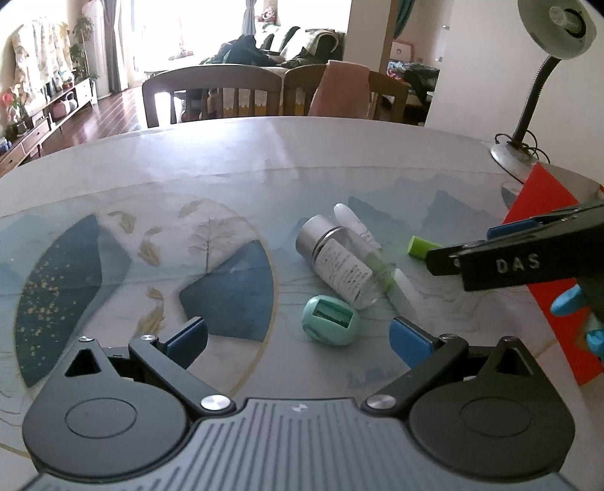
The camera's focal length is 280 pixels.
The camera depth at the spot at (520, 322) is 0.189 meters.
In the comparison between the spot at (198, 151) and the spot at (258, 29), the closer to the camera is the spot at (198, 151).
The z-distance from the camera to the spot at (129, 99) is 2.971 meters.
The picture puts the spot at (425, 253) at a depth of 0.225 meters.
A string stretched from the spot at (131, 47) to the spot at (425, 253) would measure 4.842 meters.
A string stretched from the spot at (244, 243) to the spot at (129, 99) would measure 4.139 meters.
